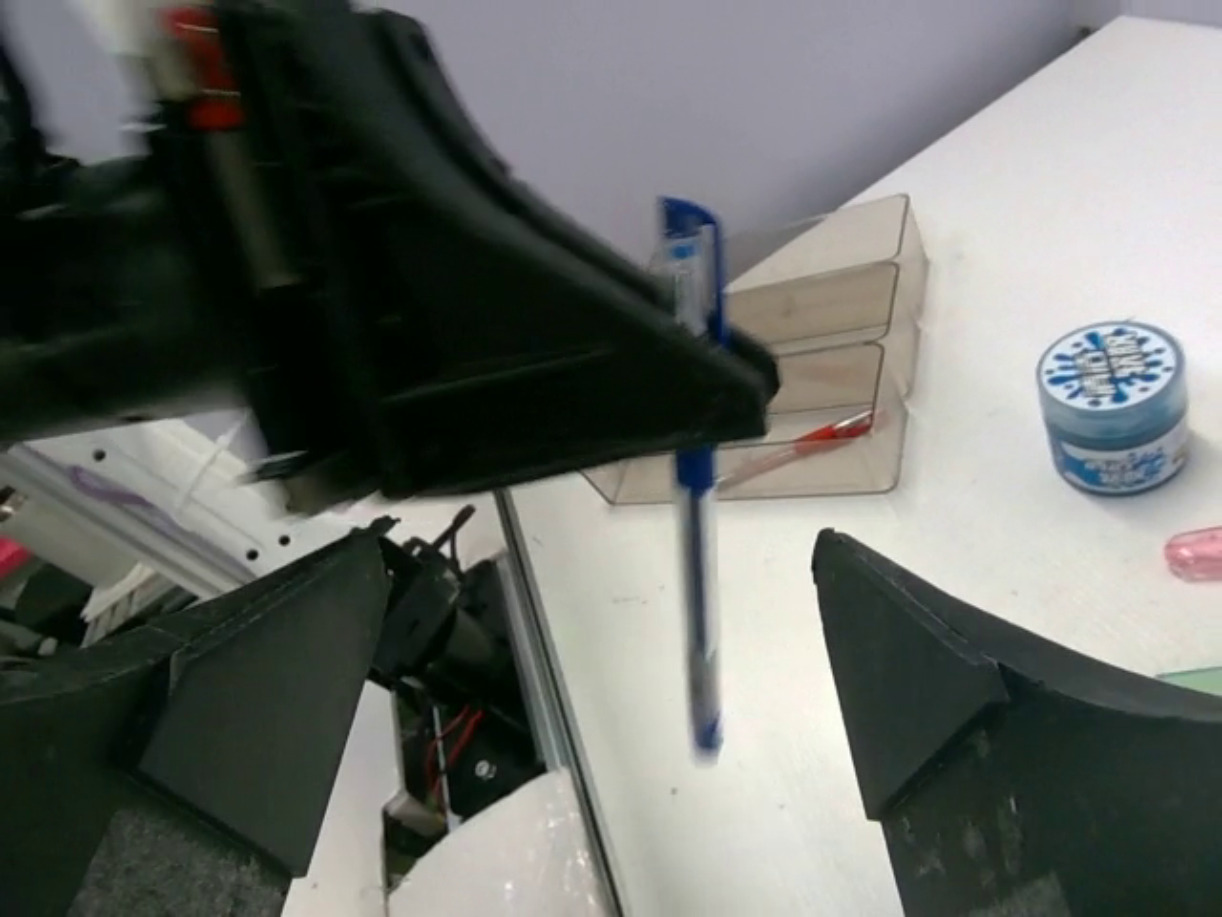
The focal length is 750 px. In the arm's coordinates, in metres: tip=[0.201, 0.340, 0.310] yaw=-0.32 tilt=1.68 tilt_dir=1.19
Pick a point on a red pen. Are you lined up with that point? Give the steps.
Red pen: at (837, 434)
Where the gripper would land if lowered vertically: below the picture
Offset right in the picture ≈ 0.021 m
Offset up in the picture ≈ 0.293 m
Picture right, in the arm's axes = (cos(yaw), sin(yaw)) = (cos(-0.32), sin(-0.32)) = (0.949, -0.315)
Picture up, in the arm's axes = (-sin(yaw), cos(yaw)) = (0.315, 0.949)
Move = offset right × picture right + offset up × picture up = 0.021 × (0.949, -0.315) + 0.293 × (0.315, 0.949) = (0.112, 0.271) m
Goal = tip + move = (0.201, 0.340) + (0.112, 0.271) = (0.313, 0.611) m
Distance to move = √(0.112² + 0.271²) = 0.293 m
Lined up (within 0.02 m)? 0.293 ≥ 0.02, so no
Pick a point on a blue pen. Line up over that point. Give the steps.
Blue pen: at (690, 228)
Where the gripper would land if lowered vertically: below the picture
Offset right in the picture ≈ 0.036 m
Offset up in the picture ≈ 0.052 m
Picture right, in the arm's axes = (cos(yaw), sin(yaw)) = (cos(-0.32), sin(-0.32)) = (0.949, -0.315)
Picture up, in the arm's axes = (-sin(yaw), cos(yaw)) = (0.315, 0.949)
Move = offset right × picture right + offset up × picture up = 0.036 × (0.949, -0.315) + 0.052 × (0.315, 0.949) = (0.051, 0.038) m
Goal = tip + move = (0.201, 0.340) + (0.051, 0.038) = (0.252, 0.378) m
Distance to move = √(0.051² + 0.038²) = 0.064 m
Lined up before the move (within 0.02 m)? 0.064 ≥ 0.02, so no
